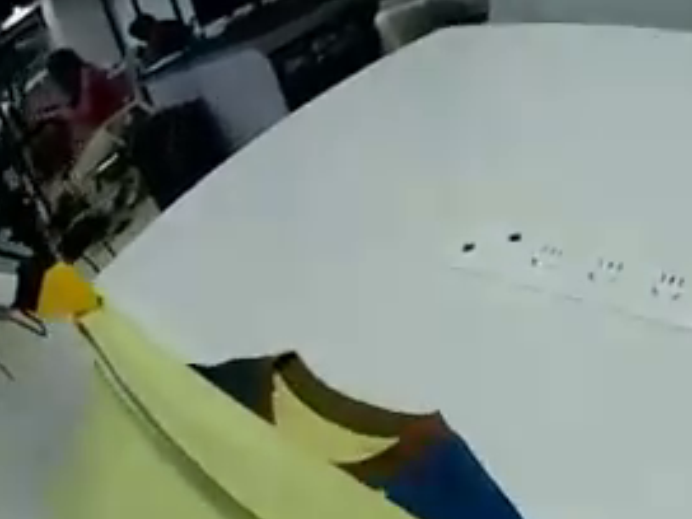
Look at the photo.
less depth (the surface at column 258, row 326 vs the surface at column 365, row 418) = the surface at column 365, row 418
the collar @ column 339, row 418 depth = 29.4 centimeters
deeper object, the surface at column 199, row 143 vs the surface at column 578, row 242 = the surface at column 199, row 143
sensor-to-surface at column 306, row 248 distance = 46.2 centimeters
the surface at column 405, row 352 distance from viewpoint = 31.7 centimeters
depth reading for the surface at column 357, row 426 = 28.4 centimeters
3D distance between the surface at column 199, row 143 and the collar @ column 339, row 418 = 235.6 centimeters
